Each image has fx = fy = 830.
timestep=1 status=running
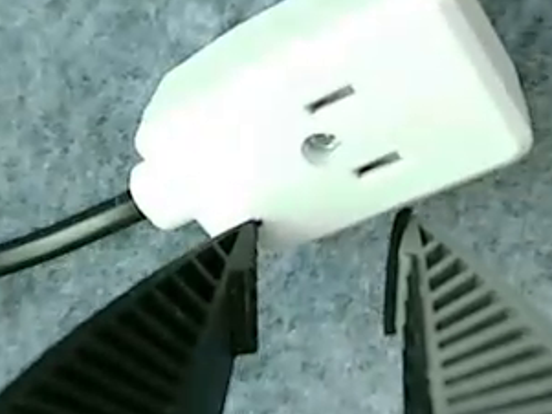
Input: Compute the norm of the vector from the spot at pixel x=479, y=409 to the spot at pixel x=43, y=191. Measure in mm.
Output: 88 millimetres
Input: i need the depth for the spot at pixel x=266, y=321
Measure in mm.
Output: 159 millimetres
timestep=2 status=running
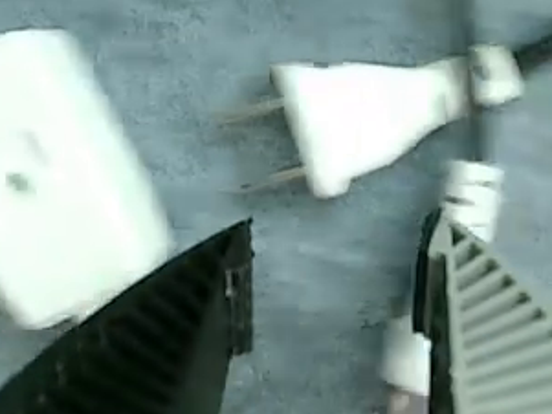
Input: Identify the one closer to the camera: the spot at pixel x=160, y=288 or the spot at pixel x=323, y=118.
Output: The spot at pixel x=160, y=288
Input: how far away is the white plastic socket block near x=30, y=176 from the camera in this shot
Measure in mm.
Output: 134 millimetres
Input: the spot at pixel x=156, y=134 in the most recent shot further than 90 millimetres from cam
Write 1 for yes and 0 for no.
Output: 1
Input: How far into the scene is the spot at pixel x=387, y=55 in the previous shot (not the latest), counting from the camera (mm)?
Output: 115 millimetres
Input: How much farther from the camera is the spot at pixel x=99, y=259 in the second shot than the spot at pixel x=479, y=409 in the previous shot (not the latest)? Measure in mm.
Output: 45 millimetres
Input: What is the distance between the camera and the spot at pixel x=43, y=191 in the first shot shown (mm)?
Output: 149 millimetres
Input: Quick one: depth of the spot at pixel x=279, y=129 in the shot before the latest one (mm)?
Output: 124 millimetres
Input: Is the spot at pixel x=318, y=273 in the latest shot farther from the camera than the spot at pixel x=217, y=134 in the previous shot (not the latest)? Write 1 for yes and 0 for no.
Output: 1
